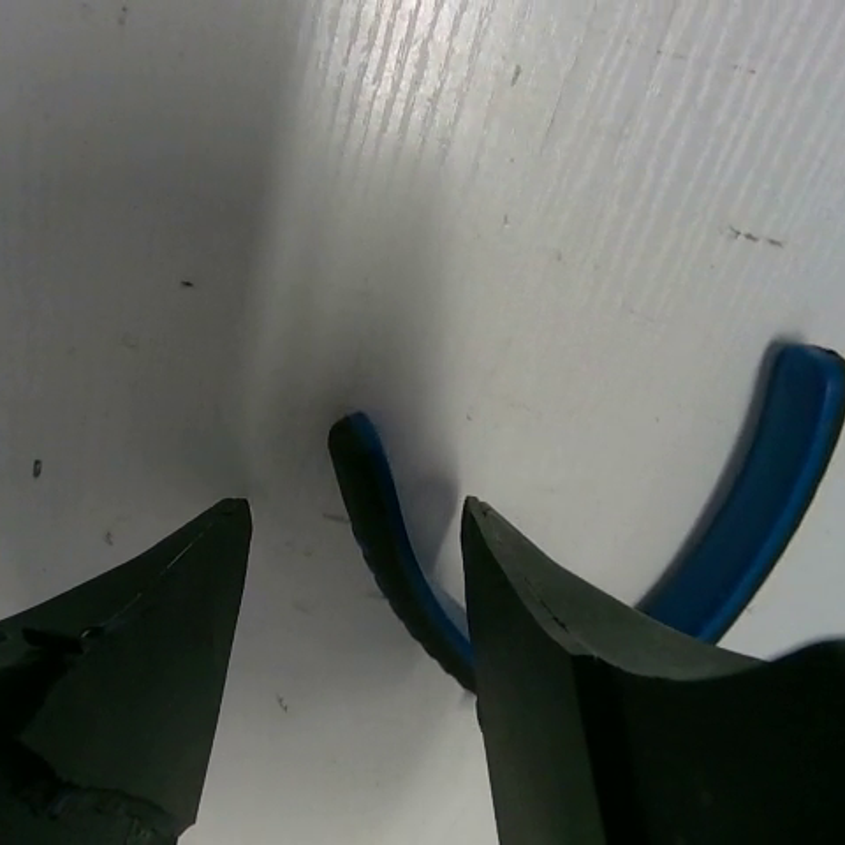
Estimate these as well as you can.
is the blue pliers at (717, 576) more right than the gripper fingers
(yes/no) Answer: Yes.
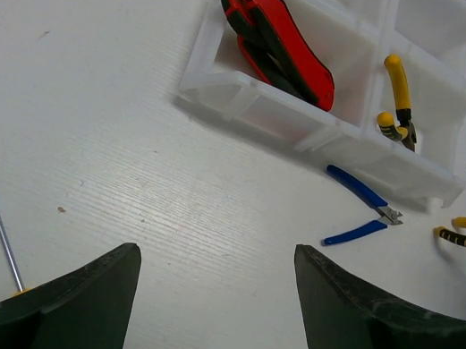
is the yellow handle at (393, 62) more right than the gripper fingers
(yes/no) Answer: Yes.
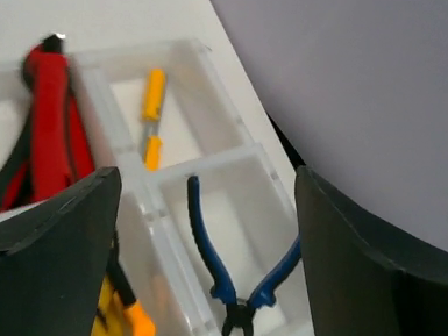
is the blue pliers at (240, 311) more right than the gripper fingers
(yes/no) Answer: Yes.
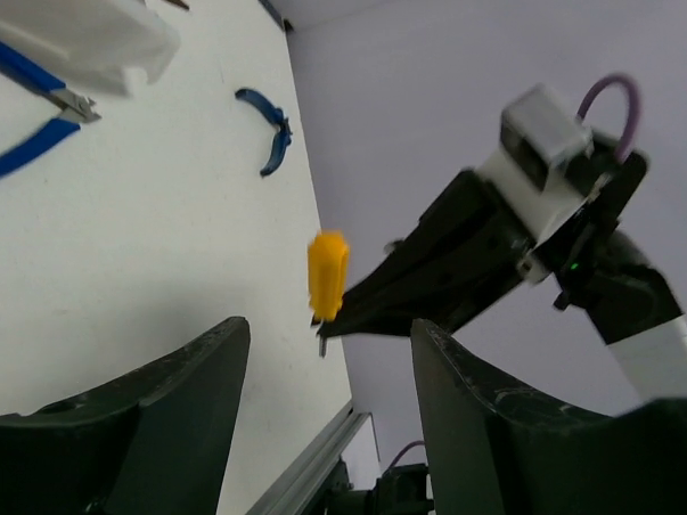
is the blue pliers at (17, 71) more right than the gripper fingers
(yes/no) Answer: No.
